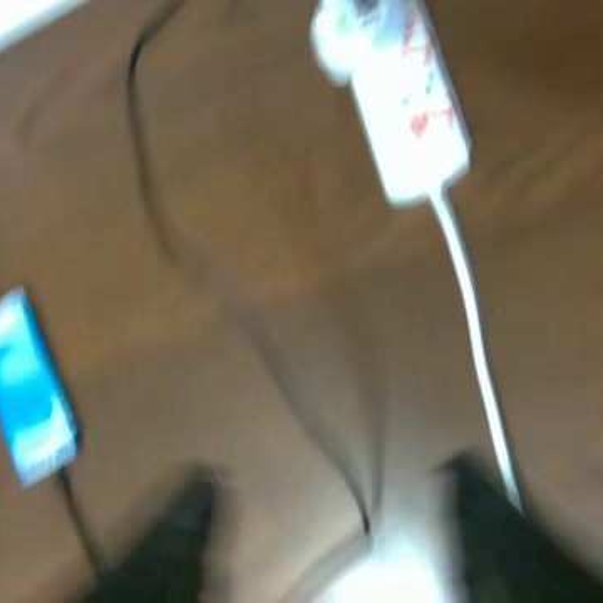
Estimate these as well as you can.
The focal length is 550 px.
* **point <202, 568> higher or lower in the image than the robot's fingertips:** Lower.
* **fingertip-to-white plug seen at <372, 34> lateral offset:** Right 4.0 cm.
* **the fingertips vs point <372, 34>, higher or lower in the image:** Lower.
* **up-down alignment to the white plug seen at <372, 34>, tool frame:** Up 8.2 cm.
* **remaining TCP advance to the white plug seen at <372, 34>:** 35.5 cm.
